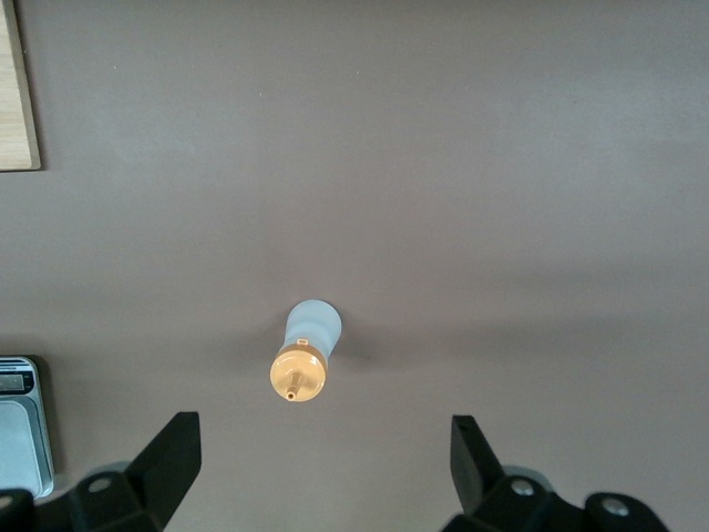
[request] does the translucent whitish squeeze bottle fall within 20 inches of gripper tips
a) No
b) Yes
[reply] b
